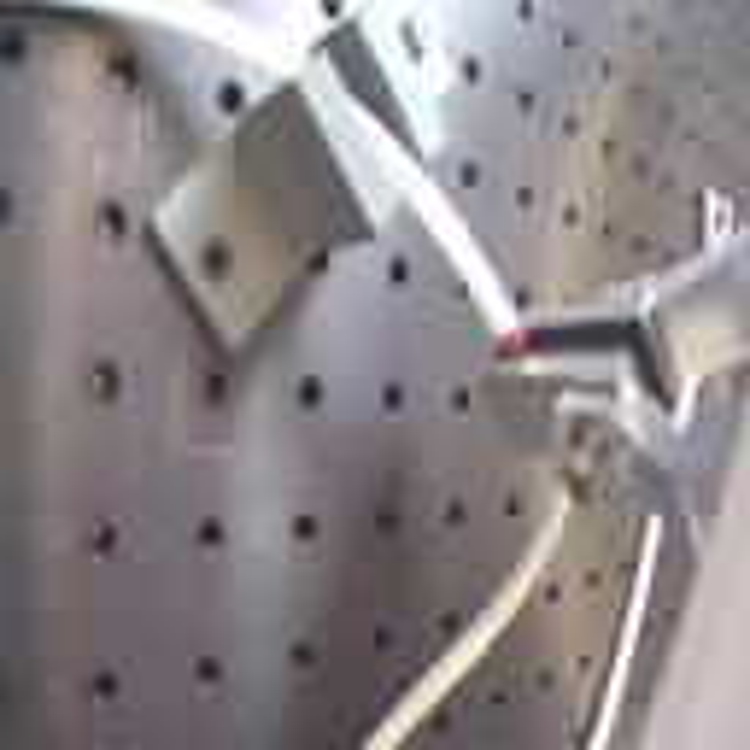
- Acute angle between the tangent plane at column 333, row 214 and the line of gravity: 2 degrees
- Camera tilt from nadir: 36 degrees
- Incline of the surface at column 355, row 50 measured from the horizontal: 86 degrees
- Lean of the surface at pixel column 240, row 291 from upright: 88 degrees
